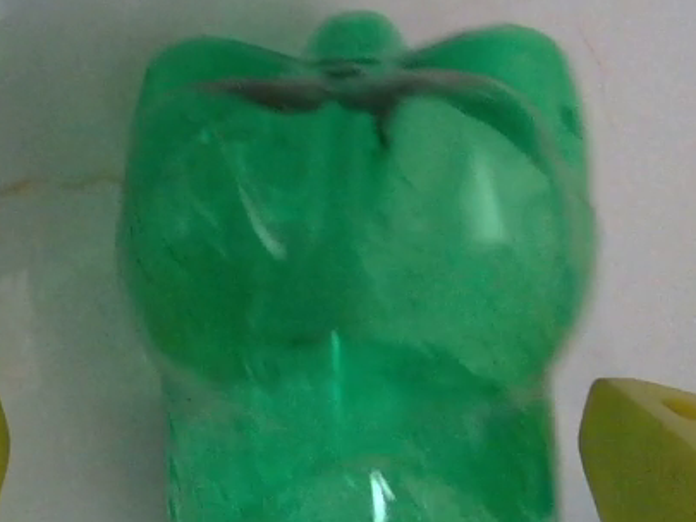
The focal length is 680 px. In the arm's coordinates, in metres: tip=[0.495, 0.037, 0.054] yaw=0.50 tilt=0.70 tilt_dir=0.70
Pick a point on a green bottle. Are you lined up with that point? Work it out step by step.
Green bottle: pixel (349, 303)
Spot straight below the gripper: (292, 415)
Error right in the picture ≈ -0.004 m
Error up in the picture ≈ 0.025 m
Picture right, in the arm's axes = (cos(yaw), sin(yaw)) = (cos(0.50), sin(0.50)) = (0.878, 0.479)
Picture up, in the arm's axes = (-sin(yaw), cos(yaw)) = (-0.479, 0.878)
Move = error right * picture right + error up * picture up = -0.004 * (0.878, 0.479) + 0.025 * (-0.479, 0.878) = (-0.015, 0.020) m
Goal = tip + move = (0.495, 0.037) + (-0.015, 0.020) = (0.480, 0.057) m
Length of the move = sqrt((-0.015)^2 + 0.020^2) = 0.025 m
Lined up (within 0.02 m)? 0.025 >= 0.02, so no
